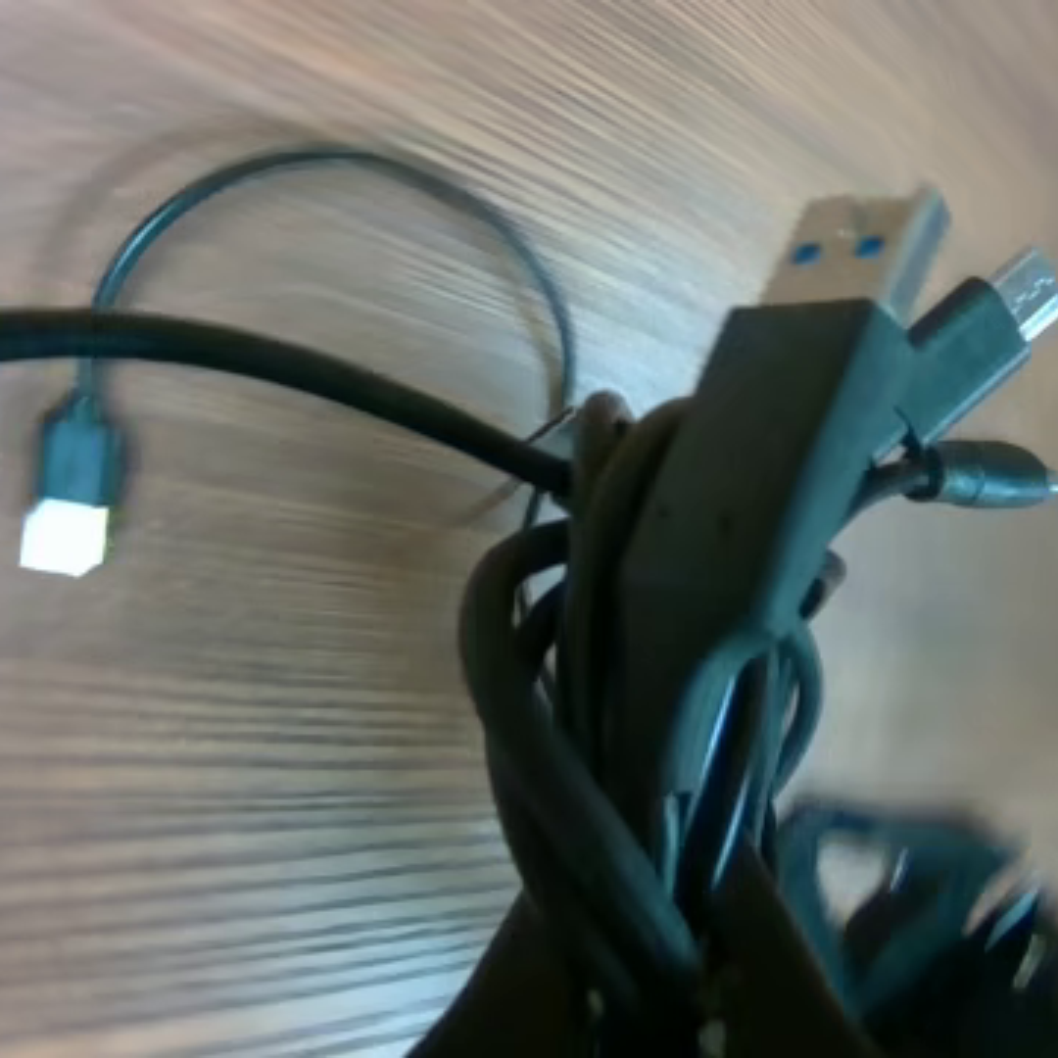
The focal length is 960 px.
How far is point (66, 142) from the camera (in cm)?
17.3
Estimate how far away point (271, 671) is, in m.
0.230
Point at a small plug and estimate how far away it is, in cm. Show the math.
Pixel: (83, 445)
Endpoints: (61, 571), (91, 398)
Apparent size = √((91 - 61)² + (571 - 398)²) = 176 px
Real size ≈ 3.7 cm
Depth = focal length · real size / apparent size = 960 · 3.7 / 176 = 20.2 cm
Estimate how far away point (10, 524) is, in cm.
18.6
